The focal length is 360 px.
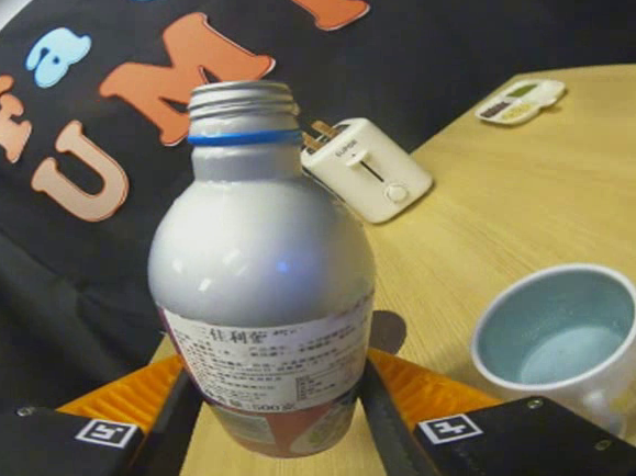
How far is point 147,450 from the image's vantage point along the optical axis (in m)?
0.070

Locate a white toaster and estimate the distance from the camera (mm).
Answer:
(366, 170), 446 mm

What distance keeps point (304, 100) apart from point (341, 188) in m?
0.300

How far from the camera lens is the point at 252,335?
8.5 centimetres

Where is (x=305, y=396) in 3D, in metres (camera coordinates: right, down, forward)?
(-0.002, 0.056, 0.101)

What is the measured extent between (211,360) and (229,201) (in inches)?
2.01

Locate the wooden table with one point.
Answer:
[631,170]

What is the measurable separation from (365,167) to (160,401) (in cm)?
39.9

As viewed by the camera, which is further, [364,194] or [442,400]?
[364,194]

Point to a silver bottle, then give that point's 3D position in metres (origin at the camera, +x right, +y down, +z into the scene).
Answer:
[263,259], at (-0.013, 0.006, 0.082)

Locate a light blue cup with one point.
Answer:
(557,341)

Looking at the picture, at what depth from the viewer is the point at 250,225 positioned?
84 mm

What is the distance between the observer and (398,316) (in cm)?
31.8

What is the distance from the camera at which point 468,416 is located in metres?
0.080

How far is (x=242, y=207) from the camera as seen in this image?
85 millimetres

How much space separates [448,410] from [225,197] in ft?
0.314

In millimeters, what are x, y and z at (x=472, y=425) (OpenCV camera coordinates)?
(42, 55, 76)

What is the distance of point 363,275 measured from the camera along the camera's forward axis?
0.097 m

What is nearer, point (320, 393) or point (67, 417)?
point (67, 417)

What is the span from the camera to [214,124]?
8.3 cm

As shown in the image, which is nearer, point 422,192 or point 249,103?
point 249,103
